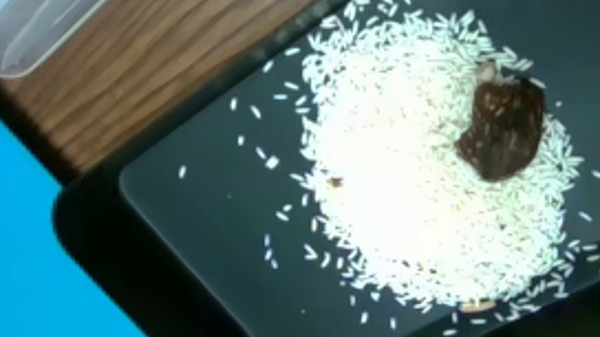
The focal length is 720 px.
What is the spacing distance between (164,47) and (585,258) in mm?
210

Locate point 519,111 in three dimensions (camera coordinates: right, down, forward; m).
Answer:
(0.088, -0.023, 0.276)

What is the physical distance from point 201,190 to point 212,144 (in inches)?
1.02

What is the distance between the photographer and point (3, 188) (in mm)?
383

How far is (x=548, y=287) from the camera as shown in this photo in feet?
1.049

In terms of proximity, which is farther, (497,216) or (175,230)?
(175,230)

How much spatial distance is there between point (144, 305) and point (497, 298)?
16.7 centimetres

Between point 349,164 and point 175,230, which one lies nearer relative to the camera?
point 349,164

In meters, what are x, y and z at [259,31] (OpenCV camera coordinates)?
(-0.016, -0.058, 0.310)

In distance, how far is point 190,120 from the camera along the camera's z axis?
0.335 metres

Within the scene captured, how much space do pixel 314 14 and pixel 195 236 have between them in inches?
5.13

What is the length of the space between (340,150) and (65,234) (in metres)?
0.128

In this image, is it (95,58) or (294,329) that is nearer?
(95,58)

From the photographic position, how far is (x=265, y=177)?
0.336m

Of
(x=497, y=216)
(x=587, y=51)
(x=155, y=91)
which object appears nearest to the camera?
(x=587, y=51)

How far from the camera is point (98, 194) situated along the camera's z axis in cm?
35.2

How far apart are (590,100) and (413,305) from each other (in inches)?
5.17

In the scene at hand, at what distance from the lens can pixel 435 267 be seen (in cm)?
33.1

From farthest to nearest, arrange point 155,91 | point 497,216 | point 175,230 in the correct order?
point 175,230
point 155,91
point 497,216

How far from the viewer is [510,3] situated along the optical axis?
0.888 feet

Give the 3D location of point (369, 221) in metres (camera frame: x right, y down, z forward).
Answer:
(0.033, 0.024, 0.330)

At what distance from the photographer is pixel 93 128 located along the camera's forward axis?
355 mm

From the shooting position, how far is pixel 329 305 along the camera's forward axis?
35.9 centimetres
